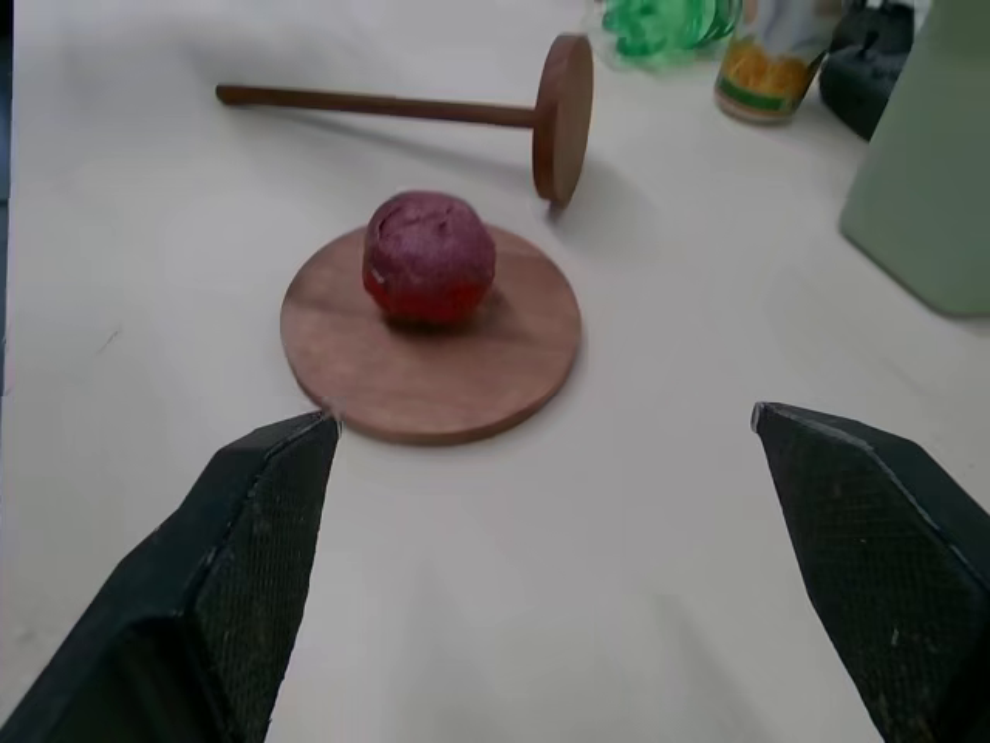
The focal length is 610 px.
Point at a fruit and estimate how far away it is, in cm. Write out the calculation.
Pixel: (427, 271)
Edge pixels: (424, 322), (435, 192)
Span in pixels = sqrt((435 - 424)**2 + (322 - 192)**2) = 130 px
Real span ~ 5.6 cm
Distance = focal length * real span / span in pixels = 610 * 5.6 / 130 = 26.3 cm
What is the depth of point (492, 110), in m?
0.340
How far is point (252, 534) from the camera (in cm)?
6.8
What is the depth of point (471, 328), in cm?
28.4
